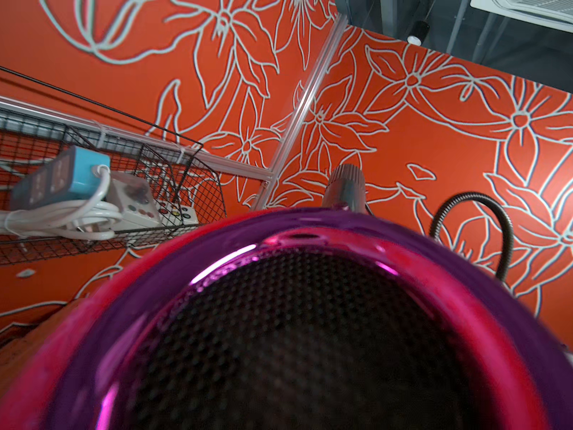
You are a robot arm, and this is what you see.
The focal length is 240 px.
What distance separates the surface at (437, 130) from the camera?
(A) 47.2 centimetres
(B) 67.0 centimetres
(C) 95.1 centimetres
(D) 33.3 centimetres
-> B
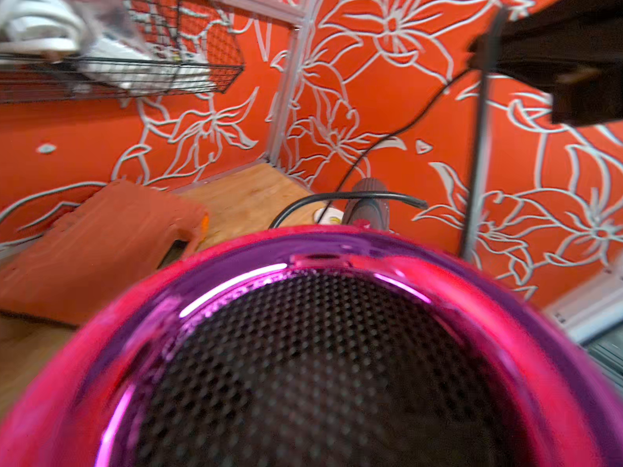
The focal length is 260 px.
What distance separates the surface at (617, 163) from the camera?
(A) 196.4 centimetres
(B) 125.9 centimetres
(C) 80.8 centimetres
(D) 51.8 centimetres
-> D
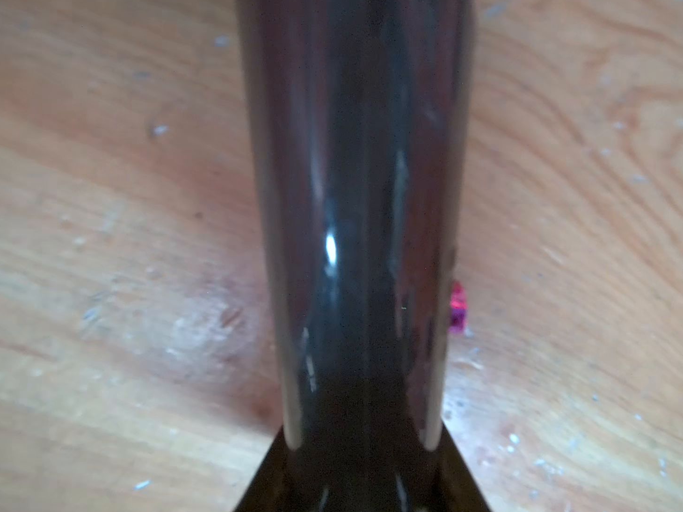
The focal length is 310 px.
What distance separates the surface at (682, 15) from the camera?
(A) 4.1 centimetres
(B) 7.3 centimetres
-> B
